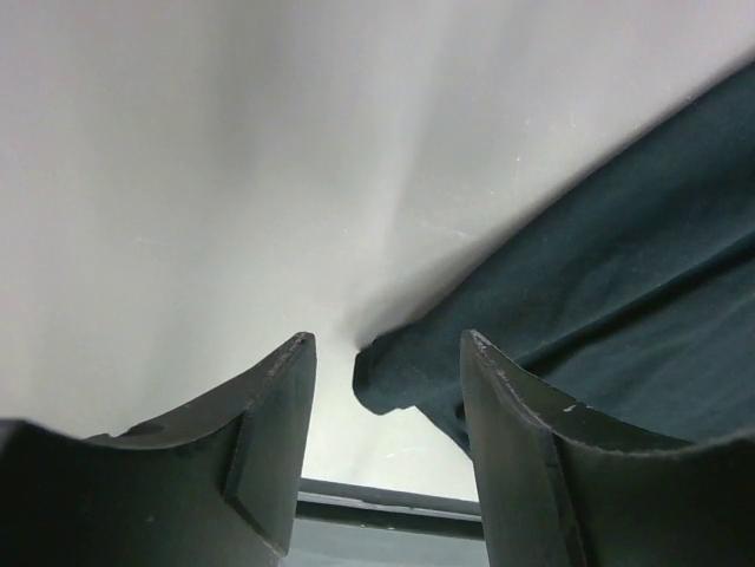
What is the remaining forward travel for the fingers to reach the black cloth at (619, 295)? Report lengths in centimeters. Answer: 5.0 cm
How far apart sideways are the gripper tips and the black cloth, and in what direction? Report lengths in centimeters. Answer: right 10.6 cm
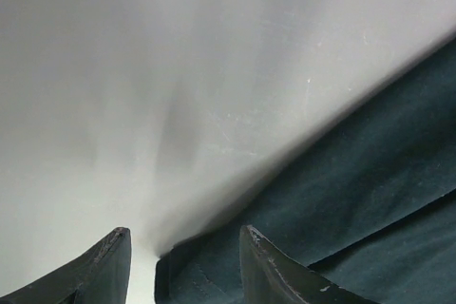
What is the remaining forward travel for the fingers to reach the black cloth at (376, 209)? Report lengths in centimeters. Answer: 2.5 cm
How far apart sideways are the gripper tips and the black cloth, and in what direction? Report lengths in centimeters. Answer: right 9.2 cm
